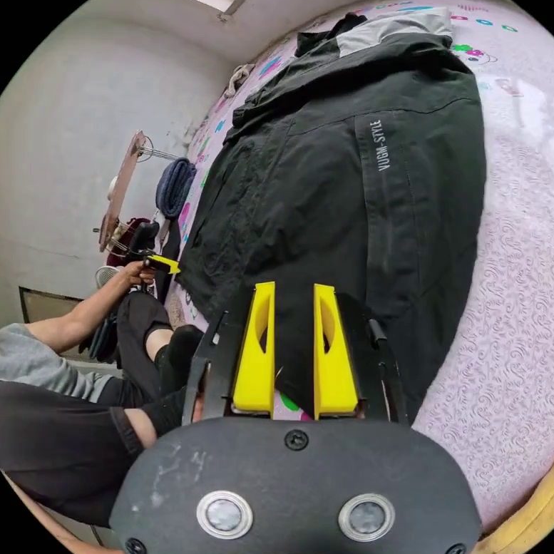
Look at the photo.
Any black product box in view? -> nope
Give the pixel coordinates of the rolled blue towel. -> <175, 189>
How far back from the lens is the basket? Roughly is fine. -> not in frame
Give the depth of the point at <435, 216> relative to the camera. Roughly is fine. -> approx. 0.16 m
How far away does the jacket at pixel <352, 185> sit from the point where this was shot? Roughly is fine. -> approx. 0.24 m
